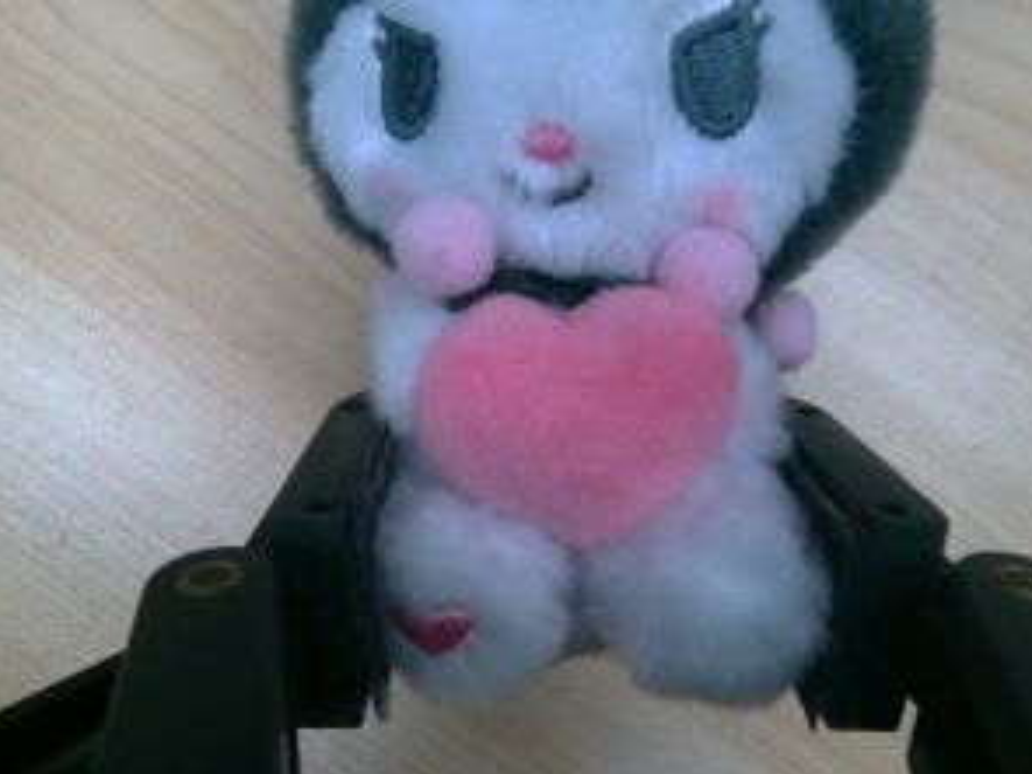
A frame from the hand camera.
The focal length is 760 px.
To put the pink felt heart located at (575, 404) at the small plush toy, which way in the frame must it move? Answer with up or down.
up
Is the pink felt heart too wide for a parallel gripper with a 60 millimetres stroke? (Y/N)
N
